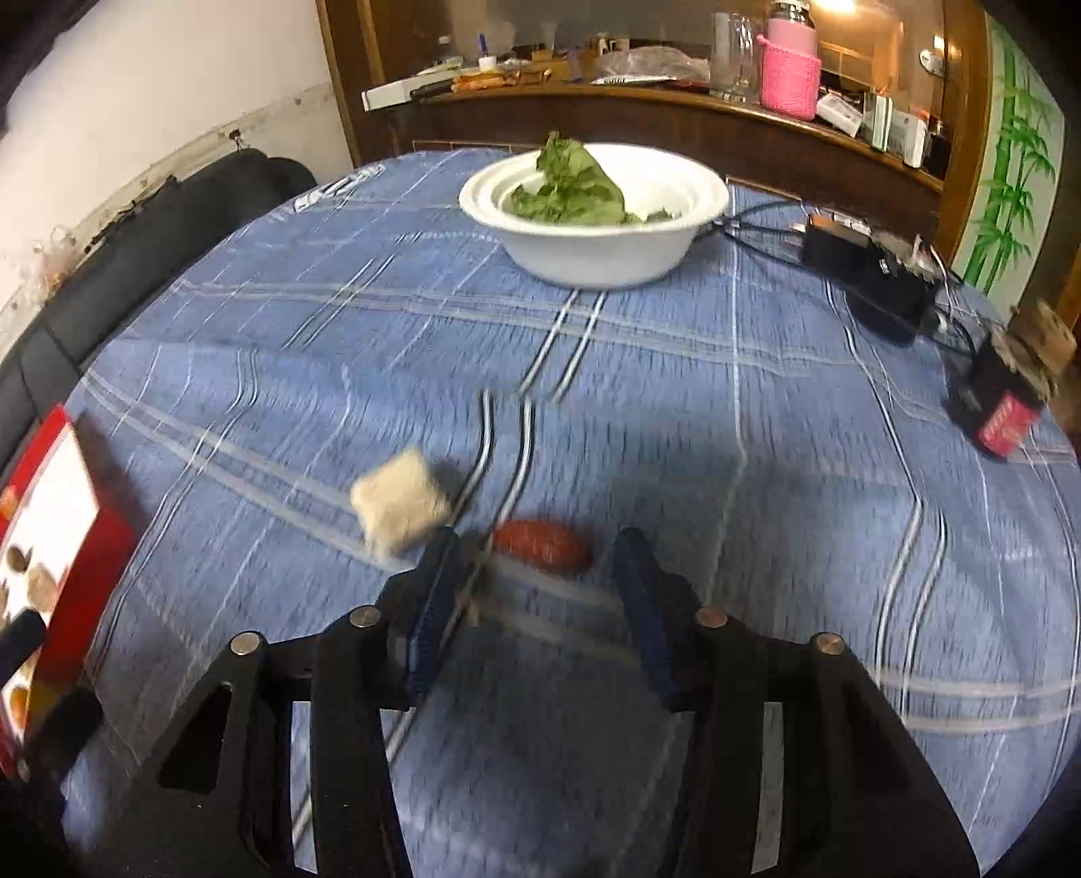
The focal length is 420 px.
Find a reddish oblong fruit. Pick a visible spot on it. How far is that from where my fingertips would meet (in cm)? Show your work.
Where the fingertips would meet: at (537, 555), depth ≈ 12.9 cm
Reddish oblong fruit: at (541, 546), depth ≈ 11.8 cm
Ahead = object depth − fingertip depth = 11.8 − 12.9 = -1.1 cm
Right of the fingertips ≈ 0.1 cm
Down from the fingertips ≈ -0.6 cm
Total distance = √(ahead² + right² + down²) = √((-1.1)² + 0.1² + (-0.6)²) = 1.3 cm
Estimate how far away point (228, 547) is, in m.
0.132
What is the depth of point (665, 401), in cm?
15.9
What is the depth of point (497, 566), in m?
0.125
